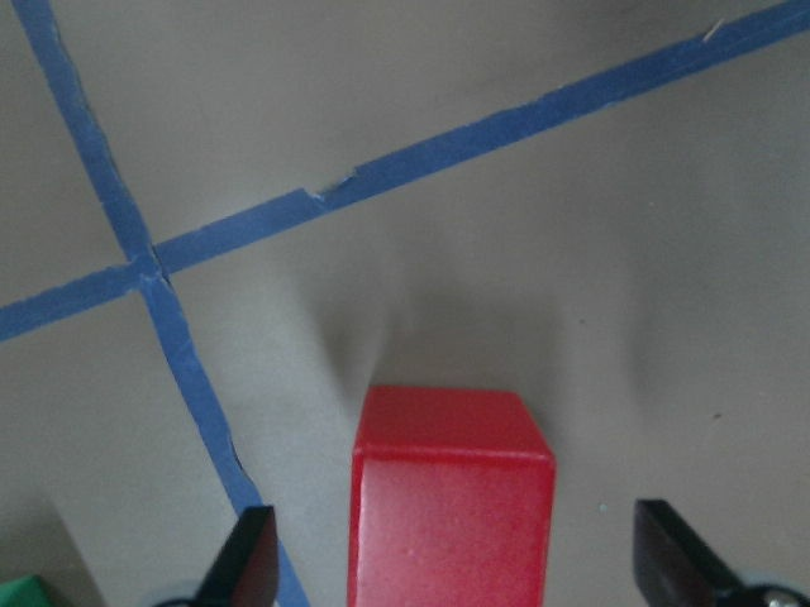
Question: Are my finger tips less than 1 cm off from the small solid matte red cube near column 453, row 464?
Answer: no

